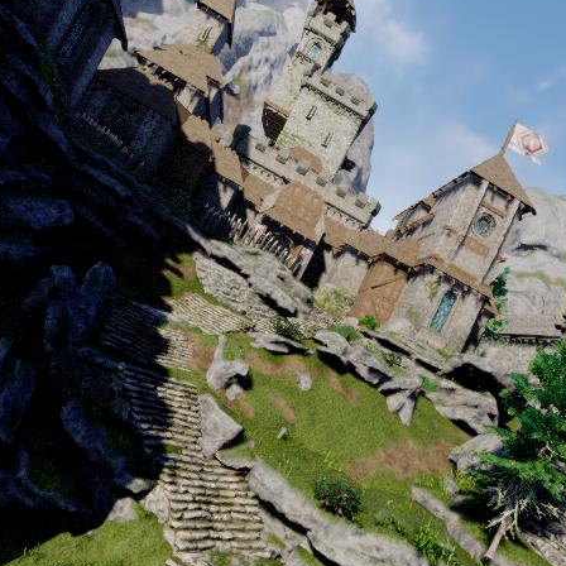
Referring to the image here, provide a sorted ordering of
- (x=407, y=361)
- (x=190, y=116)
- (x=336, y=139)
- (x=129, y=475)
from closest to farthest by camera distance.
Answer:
(x=129, y=475) → (x=407, y=361) → (x=190, y=116) → (x=336, y=139)

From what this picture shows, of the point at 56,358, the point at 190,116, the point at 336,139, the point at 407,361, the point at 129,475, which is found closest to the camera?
the point at 129,475

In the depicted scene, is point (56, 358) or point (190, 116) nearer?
point (56, 358)

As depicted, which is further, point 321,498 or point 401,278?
point 401,278

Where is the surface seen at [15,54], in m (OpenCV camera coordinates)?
(-11.19, -9.42, 18.50)

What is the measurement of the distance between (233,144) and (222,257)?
29.4 m

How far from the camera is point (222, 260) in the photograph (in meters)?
30.1

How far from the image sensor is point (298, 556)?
531 inches

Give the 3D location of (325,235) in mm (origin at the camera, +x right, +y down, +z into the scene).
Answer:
(4204, -4460, 40441)

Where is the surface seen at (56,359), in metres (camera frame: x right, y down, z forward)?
(-10.02, 3.46, 17.91)

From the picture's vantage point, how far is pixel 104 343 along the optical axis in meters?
18.0

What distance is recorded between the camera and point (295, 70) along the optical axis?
65468mm

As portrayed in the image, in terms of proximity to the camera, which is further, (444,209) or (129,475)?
(444,209)

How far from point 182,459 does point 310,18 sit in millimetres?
69387

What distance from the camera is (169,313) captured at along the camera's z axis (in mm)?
24279

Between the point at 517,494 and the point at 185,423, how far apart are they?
14.4 metres

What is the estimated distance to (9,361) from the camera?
17048 mm

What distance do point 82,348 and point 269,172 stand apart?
138ft

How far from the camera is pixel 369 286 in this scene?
36912 millimetres

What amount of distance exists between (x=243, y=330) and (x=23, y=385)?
11592 millimetres

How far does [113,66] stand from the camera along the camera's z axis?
81.7 metres

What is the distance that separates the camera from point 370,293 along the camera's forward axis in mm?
36923

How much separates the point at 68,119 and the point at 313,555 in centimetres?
2665
